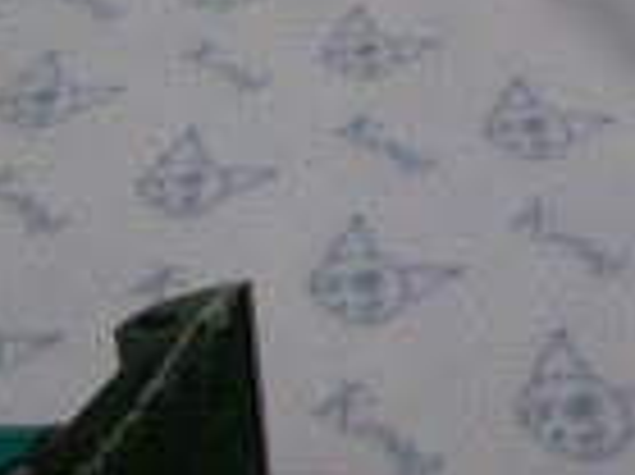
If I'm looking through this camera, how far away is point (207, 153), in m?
~0.249 m

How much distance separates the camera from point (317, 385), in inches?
~7.7 in

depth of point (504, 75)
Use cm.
~25.3 cm

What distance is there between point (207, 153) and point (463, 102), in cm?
~6.3 cm

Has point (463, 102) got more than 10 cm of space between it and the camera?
yes

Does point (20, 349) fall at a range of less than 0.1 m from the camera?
no

